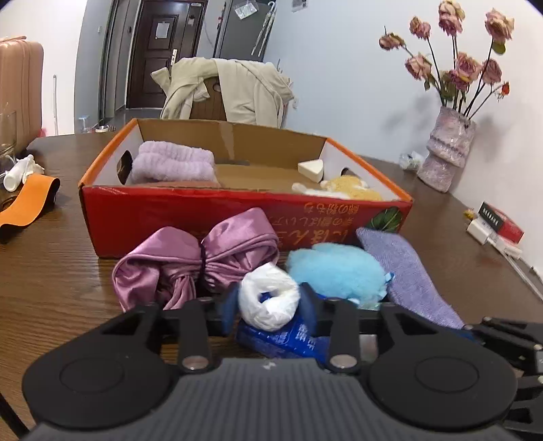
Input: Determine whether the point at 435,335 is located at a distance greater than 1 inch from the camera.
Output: Yes
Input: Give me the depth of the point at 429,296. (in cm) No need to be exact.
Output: Close to 20 centimeters.
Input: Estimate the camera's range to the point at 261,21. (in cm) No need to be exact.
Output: That's 215 centimeters.
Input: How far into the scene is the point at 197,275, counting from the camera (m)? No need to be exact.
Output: 0.17 meters from the camera.
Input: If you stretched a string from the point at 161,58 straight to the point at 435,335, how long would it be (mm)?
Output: My estimate is 4801 millimeters.
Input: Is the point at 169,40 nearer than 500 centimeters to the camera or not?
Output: Yes
